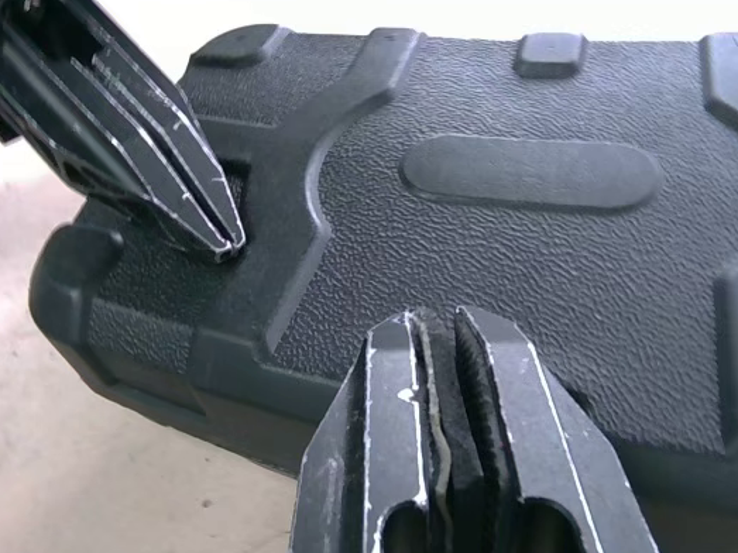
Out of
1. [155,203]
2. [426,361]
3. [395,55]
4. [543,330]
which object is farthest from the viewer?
[395,55]

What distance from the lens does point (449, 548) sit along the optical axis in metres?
0.06

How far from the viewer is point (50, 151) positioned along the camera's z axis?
0.12m

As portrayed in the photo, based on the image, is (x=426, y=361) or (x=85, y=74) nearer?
(x=426, y=361)

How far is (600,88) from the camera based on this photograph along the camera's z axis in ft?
0.45

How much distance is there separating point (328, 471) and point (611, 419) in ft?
0.17

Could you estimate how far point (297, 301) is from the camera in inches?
4.64

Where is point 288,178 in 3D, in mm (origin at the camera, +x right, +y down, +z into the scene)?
(-19, -24, 137)

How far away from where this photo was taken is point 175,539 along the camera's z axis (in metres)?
0.15

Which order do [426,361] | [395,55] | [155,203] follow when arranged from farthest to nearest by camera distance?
[395,55] → [155,203] → [426,361]

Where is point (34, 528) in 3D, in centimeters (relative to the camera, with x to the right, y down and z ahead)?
(-9.6, 7.2, 16.1)

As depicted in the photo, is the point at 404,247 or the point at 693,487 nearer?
the point at 693,487

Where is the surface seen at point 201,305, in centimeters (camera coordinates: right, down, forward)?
(-3.7, 0.7, 12.4)

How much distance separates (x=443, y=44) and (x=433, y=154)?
48 millimetres

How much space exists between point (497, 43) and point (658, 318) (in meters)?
0.10

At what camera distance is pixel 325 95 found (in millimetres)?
155

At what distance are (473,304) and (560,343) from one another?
0.02 m

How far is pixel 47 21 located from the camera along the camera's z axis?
13.4cm

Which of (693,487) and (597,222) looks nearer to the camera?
(693,487)

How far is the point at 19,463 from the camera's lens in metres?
0.17

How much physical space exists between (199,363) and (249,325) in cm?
1.4

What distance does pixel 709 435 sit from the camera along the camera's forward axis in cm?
8.7
